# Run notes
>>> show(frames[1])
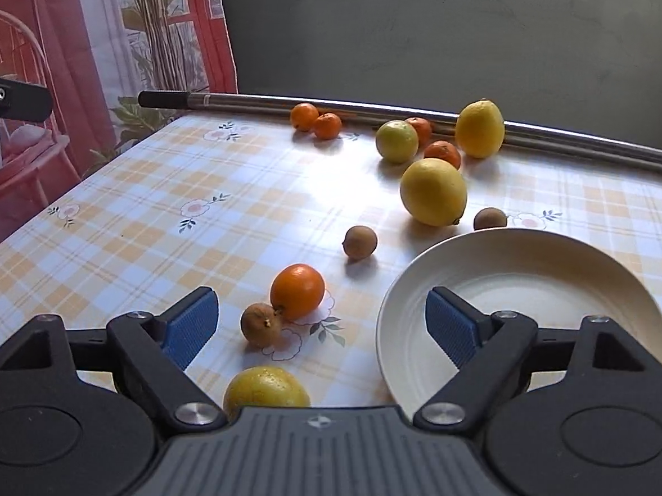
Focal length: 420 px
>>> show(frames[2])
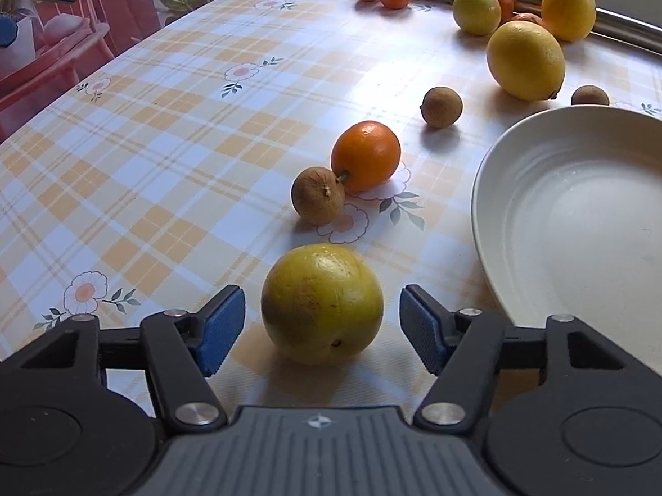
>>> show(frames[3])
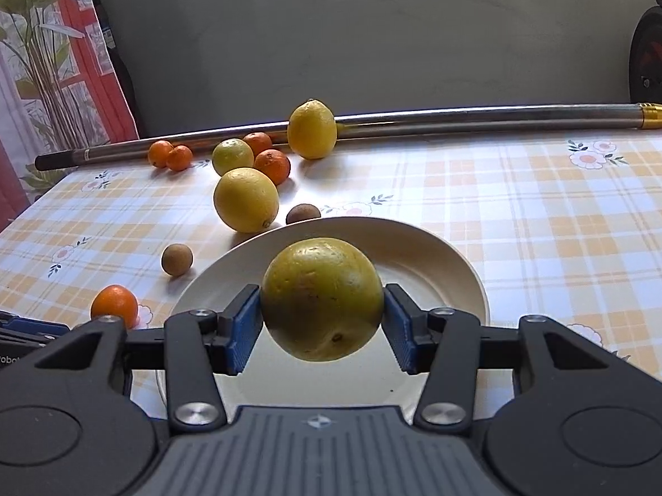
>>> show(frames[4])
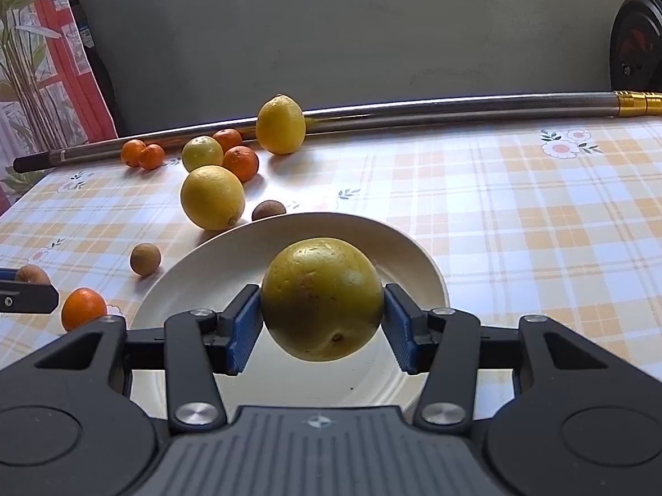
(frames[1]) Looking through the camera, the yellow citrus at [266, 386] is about 7.6 inches away.
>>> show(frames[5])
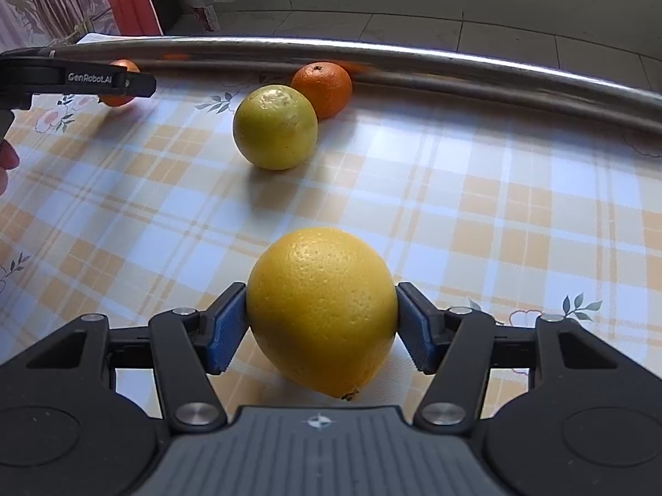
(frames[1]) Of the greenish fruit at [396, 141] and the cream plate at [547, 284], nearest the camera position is the cream plate.
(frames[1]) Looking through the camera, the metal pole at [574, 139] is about 16.7 inches away.
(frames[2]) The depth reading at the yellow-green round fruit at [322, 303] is 4.7 inches.
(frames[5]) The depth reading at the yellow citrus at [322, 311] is 4.4 inches.
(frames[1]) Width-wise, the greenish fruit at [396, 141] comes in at 1.8 inches.
